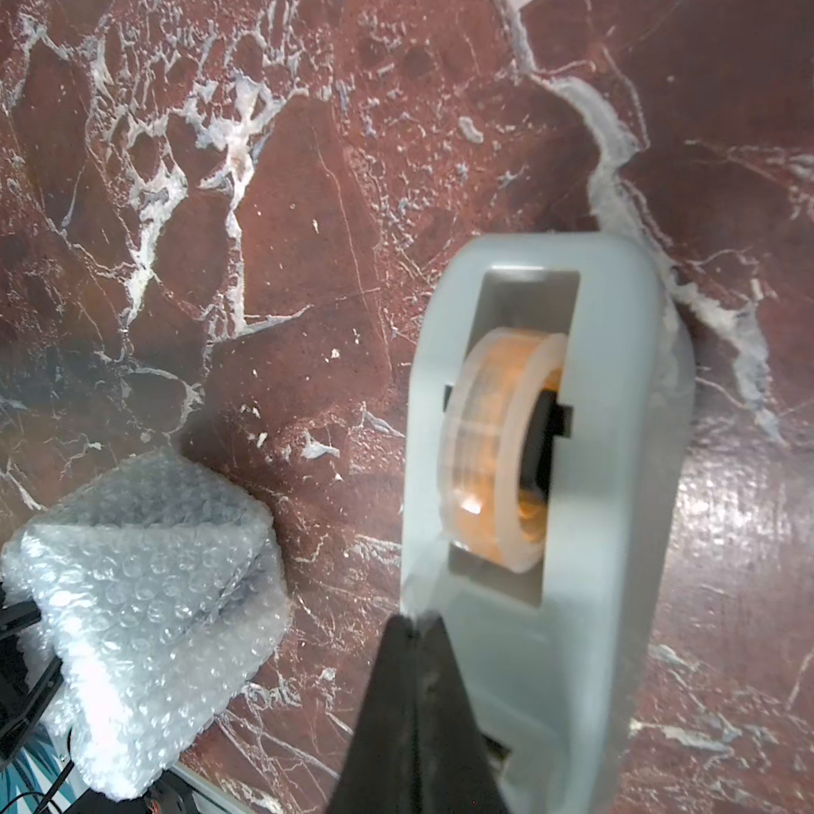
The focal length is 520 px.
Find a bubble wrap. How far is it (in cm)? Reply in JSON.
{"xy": [147, 568], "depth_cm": 23.4}
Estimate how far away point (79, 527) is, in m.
0.228
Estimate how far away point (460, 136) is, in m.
0.168
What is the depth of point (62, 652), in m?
0.225
